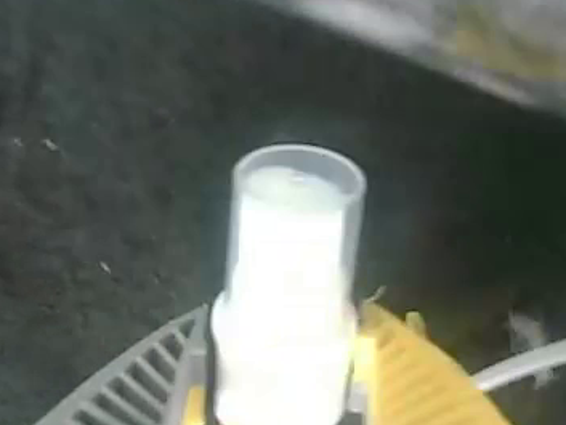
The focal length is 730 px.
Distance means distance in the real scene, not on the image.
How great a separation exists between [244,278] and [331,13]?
0.126 feet

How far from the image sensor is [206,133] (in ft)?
0.325

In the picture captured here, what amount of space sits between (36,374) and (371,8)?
89 millimetres

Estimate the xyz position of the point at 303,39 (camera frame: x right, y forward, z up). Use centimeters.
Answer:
(0.3, 9.0, 2.1)

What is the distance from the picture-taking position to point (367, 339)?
111 mm

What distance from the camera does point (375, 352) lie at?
0.354 ft

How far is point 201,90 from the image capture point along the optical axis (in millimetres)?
95

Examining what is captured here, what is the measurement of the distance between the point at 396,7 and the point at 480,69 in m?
0.014

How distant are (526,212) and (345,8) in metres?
0.041

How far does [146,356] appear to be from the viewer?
0.109m

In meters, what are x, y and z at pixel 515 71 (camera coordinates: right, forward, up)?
(0.029, 0.091, 0.018)

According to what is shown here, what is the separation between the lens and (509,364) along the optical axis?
0.403 feet

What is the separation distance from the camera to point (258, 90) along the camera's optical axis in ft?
0.310

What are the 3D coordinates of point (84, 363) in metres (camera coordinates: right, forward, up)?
(-0.035, 0.130, -0.027)

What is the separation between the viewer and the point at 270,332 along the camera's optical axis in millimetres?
106

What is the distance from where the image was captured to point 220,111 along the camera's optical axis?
3.81 inches

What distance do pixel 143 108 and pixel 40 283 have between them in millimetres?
38
